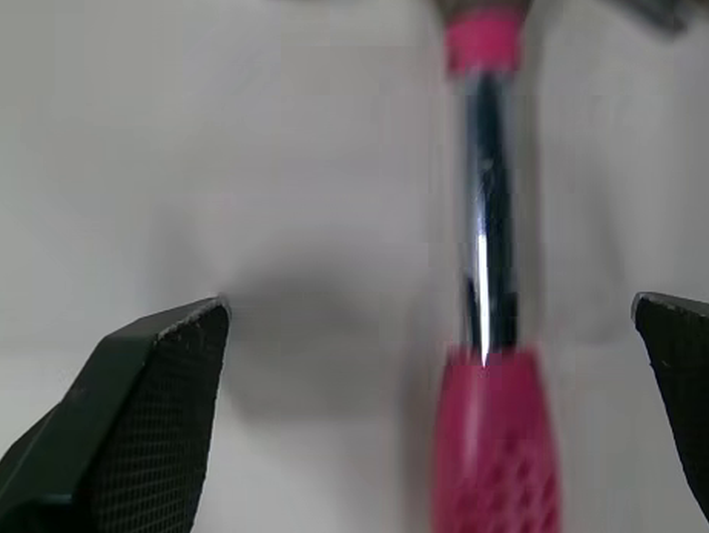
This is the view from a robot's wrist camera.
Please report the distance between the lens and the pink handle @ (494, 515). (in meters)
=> 0.092 meters
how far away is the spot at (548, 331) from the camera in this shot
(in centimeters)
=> 10.1 centimeters
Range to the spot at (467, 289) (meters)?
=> 0.097 meters
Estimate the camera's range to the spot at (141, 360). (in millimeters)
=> 69 millimeters
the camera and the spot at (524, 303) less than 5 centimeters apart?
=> Nope
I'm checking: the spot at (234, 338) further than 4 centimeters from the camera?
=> Yep
